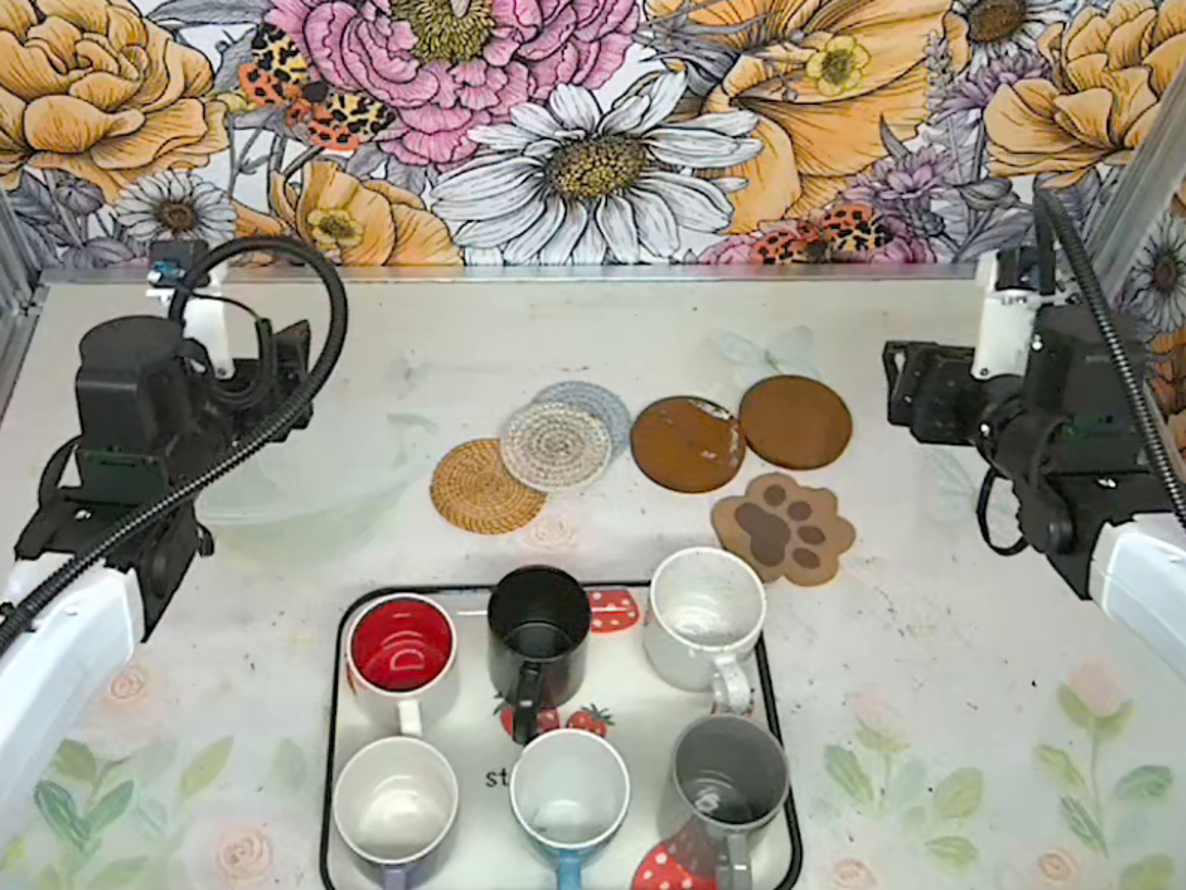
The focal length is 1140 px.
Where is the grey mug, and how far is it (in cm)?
(732, 775), 84.9 cm
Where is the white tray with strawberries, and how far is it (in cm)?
(432, 796), 85.4 cm
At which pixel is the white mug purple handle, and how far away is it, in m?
(397, 799), 0.860 m
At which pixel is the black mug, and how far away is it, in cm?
(539, 618), 92.1 cm
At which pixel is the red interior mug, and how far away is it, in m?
(403, 645), 0.932 m
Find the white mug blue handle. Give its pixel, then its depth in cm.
(570, 795), 85.7 cm
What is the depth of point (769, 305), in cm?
125.5
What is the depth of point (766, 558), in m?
1.013
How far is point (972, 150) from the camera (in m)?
1.177
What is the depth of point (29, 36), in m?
1.063
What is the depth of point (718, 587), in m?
0.929
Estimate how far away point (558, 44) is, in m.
1.072
